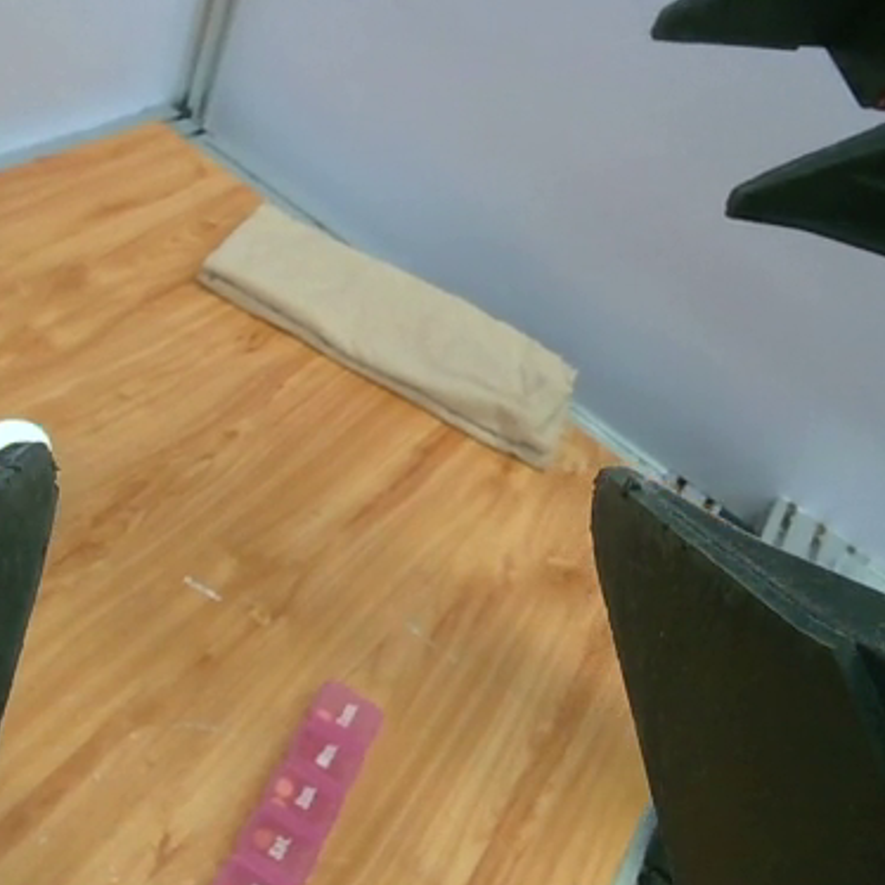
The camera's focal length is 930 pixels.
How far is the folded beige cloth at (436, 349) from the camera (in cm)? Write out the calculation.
Physical span ≈ 33.0 cm
Endpoints: (230, 236), (566, 421)
Apparent span = √((566 − 230)² + (421 − 236)²) = 384 px
Distance from the camera = focal length × physical span ÷ apparent span = 930 × 33.0 ÷ 384 = 79.9 cm
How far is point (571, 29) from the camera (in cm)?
78.4
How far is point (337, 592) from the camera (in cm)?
61.6
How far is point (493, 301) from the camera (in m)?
0.936
